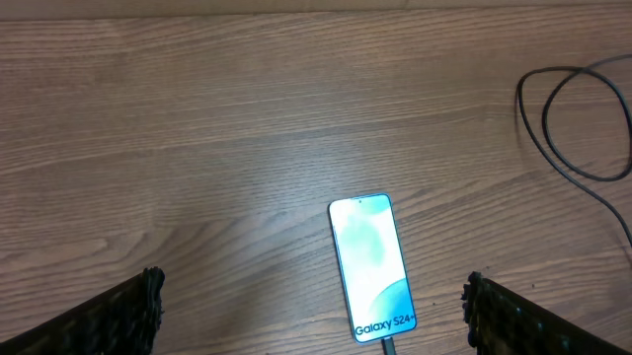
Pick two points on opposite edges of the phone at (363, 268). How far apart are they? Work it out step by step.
True span ≈ 7.4 cm
Edges: (341, 273), (403, 261)
Apparent span = sqrt((403 - 341)^2 + (273 - 261)^2) = 63 px
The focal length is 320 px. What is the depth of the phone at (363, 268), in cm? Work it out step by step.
Depth = focal length * true span / apparent span = 320 * 7.4 / 63 = 37.6 cm
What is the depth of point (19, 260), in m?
0.31
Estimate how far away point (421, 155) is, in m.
0.41
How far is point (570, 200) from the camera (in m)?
0.44
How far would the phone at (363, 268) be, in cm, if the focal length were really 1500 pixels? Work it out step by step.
Depth = focal length * true span / apparent span = 1500 * 7.4 / 63 = 176.2 cm
